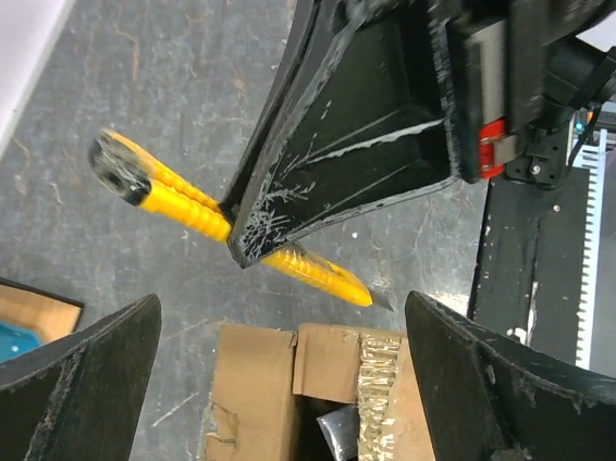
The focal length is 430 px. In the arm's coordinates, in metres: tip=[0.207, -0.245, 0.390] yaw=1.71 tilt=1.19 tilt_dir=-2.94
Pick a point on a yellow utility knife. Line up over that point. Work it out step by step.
Yellow utility knife: pixel (128, 171)
Going straight down, the gripper lands at: (319, 344)
Offset right in the image ~ -0.039 m
Offset up in the image ~ 0.033 m
Image right, in the arm's axes = (cos(yaw), sin(yaw)) = (cos(1.71), sin(1.71)) = (-0.139, 0.990)
Image up, in the arm's axes = (-sin(yaw), cos(yaw)) = (-0.990, -0.139)
Move = offset right * image right + offset up * image up = -0.039 * (-0.139, 0.990) + 0.033 * (-0.990, -0.139) = (-0.027, -0.043) m
Goal = tip + move = (0.207, -0.245) + (-0.027, -0.043) = (0.180, -0.288) m
Distance to move = sqrt((-0.027)**2 + (-0.043)**2) = 0.051 m
Lined up before moving (within 0.02 m)? 0.051 >= 0.02, so no
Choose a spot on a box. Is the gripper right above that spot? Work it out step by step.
Box: pixel (266, 460)
Going straight down, the gripper lands at: (319, 344)
Offset right in the image ~ -0.036 m
Offset up in the image ~ -0.076 m
Image right, in the arm's axes = (cos(yaw), sin(yaw)) = (cos(1.71), sin(1.71)) = (-0.139, 0.990)
Image up, in the arm's axes = (-sin(yaw), cos(yaw)) = (-0.990, -0.139)
Move = offset right * image right + offset up * image up = -0.036 * (-0.139, 0.990) + (-0.076) * (-0.990, -0.139) = (0.080, -0.025) m
Goal = tip + move = (0.207, -0.245) + (0.080, -0.025) = (0.287, -0.270) m
Distance to move = sqrt(0.080**2 + (-0.025)**2) = 0.084 m
Lined up (within 0.02 m)? 0.084 >= 0.02, so no
